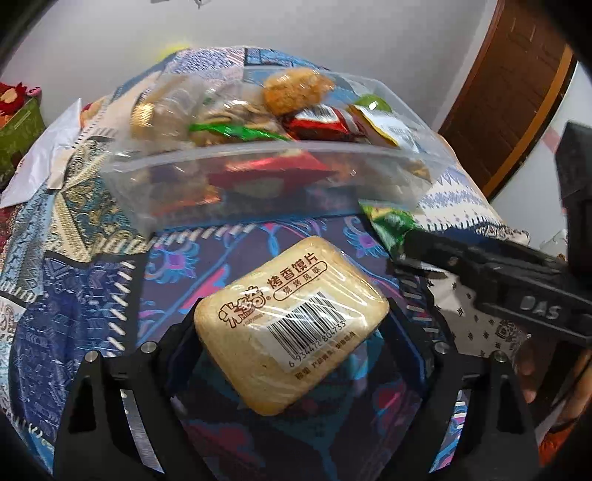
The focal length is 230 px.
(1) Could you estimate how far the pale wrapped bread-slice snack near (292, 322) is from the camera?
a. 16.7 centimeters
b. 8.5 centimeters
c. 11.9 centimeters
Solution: b
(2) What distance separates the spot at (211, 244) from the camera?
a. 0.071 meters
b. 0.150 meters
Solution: b
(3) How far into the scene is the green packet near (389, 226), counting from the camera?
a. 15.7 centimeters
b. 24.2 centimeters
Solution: a
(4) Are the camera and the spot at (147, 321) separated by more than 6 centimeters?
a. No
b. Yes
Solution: b
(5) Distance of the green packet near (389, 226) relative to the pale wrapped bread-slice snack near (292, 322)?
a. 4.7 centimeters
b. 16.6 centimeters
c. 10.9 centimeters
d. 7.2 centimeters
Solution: c
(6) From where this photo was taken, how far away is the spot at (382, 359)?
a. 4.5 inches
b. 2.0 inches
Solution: a
